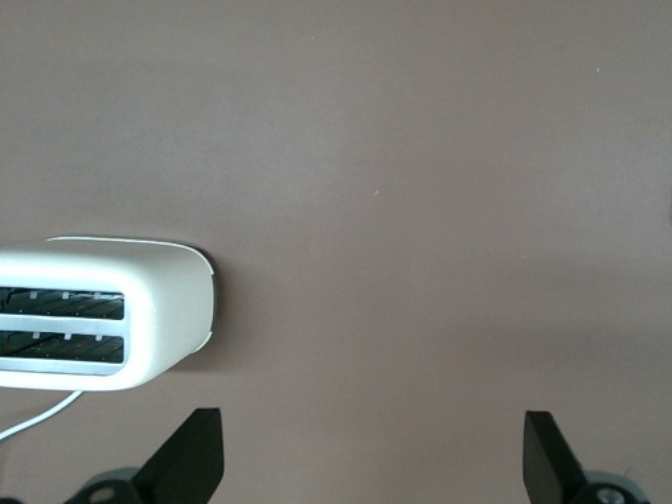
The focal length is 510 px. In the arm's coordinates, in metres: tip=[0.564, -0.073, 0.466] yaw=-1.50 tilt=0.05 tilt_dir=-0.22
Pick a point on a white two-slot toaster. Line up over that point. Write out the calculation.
White two-slot toaster: pixel (97, 316)
Going straight down, the gripper lands at: (392, 283)
Error right in the picture ≈ -0.279 m
Error up in the picture ≈ -0.012 m
Picture right, in the arm's axes = (cos(yaw), sin(yaw)) = (cos(-1.50), sin(-1.50)) = (0.071, -0.997)
Picture up, in the arm's axes = (-sin(yaw), cos(yaw)) = (0.997, 0.071)
Move = error right × picture right + error up × picture up = -0.279 × (0.071, -0.997) + (-0.012) × (0.997, 0.071) = (-0.032, 0.277) m
Target = tip + move = (0.564, -0.073) + (-0.032, 0.277) = (0.532, 0.204) m
Distance to move = √((-0.032)² + 0.277²) = 0.279 m
Lined up before the move (within 0.02 m)? 0.279 ≥ 0.02, so no
